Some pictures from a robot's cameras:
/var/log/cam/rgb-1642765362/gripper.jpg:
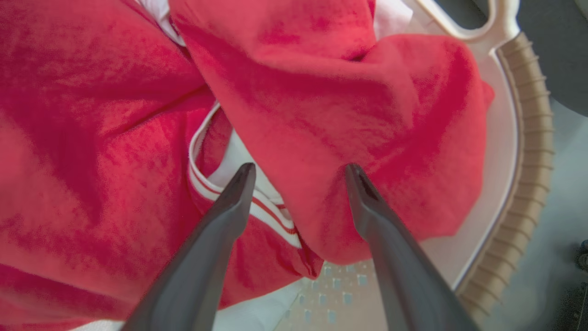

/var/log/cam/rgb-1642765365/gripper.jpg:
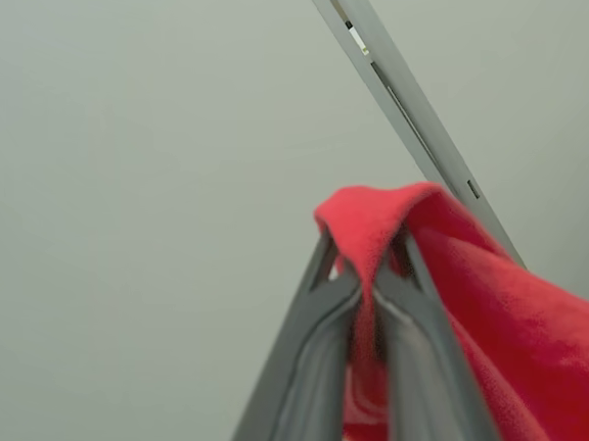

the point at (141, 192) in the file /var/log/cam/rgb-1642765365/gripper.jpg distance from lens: 59.2 cm.
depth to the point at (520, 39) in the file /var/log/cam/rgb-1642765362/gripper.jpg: 8.8 cm.
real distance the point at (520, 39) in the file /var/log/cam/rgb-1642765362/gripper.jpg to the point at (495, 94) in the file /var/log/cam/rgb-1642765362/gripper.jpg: 2.4 cm.
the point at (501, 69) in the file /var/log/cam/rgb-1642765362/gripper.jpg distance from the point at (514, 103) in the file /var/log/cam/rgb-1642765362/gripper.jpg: 1.8 cm.
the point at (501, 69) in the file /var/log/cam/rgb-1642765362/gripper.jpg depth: 9.8 cm.
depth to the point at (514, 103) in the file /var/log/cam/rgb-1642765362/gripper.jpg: 9.3 cm.
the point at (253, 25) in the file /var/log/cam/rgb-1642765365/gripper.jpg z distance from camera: 66.3 cm.
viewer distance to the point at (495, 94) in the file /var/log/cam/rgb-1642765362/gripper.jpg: 10.2 cm.
